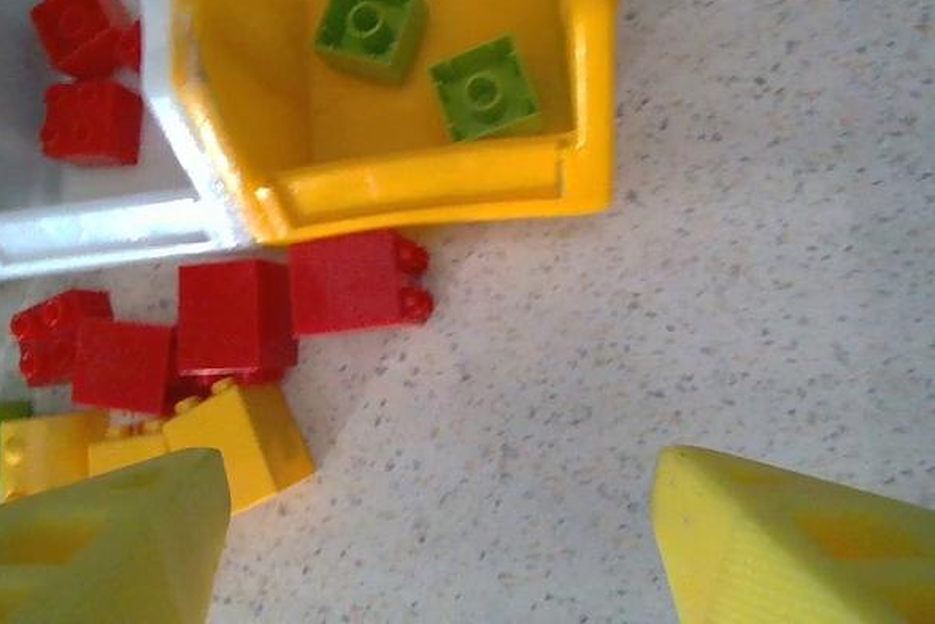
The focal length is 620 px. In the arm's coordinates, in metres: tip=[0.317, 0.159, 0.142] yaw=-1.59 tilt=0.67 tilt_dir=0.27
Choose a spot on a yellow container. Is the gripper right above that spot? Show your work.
Yellow container: pixel (427, 188)
Going straight down, the gripper lands at: (520, 413)
Offset right in the image: about -0.023 m
Offset up in the image: about 0.072 m
Image right, in the arm's axes = (cos(yaw), sin(yaw)) = (cos(-1.59), sin(-1.59)) = (-0.019, -1.000)
Image up, in the arm's axes = (-sin(yaw), cos(yaw)) = (1.000, -0.019)
Move = offset right * image right + offset up * image up = -0.023 * (-0.019, -1.000) + 0.072 * (1.000, -0.019) = (0.072, 0.022) m
New position = tip + move = (0.317, 0.159) + (0.072, 0.022) = (0.389, 0.181) m
Length of the move = sqrt(0.072^2 + 0.022^2) = 0.075 m
Lined up (within 0.02 m)? 0.075 >= 0.02, so no
